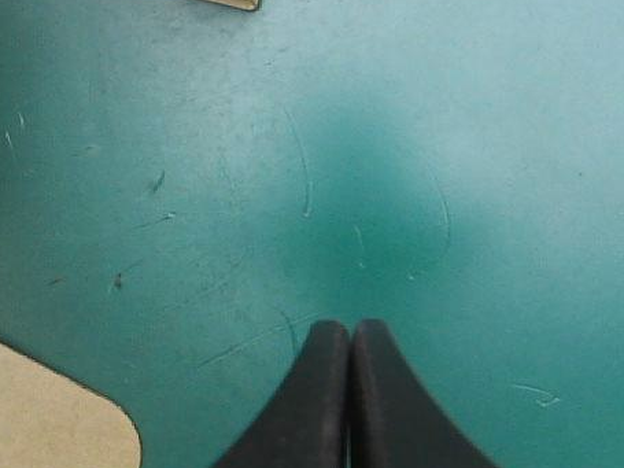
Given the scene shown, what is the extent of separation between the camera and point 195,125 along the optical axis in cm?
20.6

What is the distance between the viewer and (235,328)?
216 millimetres

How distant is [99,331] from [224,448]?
0.054 metres

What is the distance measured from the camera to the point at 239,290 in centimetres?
21.3

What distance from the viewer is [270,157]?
0.206 meters

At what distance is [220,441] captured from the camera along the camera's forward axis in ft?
0.728

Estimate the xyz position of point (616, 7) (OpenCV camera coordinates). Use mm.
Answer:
(88, -66, 192)

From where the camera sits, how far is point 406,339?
8.37 inches

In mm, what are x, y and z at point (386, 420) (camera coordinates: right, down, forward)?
(9, 23, 87)

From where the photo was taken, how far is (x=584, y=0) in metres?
0.192

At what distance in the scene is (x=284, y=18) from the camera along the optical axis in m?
0.199

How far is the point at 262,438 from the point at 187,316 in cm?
13.7

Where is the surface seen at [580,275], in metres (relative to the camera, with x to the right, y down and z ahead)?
(0.082, 0.013, 0.206)

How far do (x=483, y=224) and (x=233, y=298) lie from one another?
0.264 ft

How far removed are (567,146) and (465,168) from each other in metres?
0.031

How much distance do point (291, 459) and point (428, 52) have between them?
0.147 meters

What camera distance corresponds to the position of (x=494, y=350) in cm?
21.2
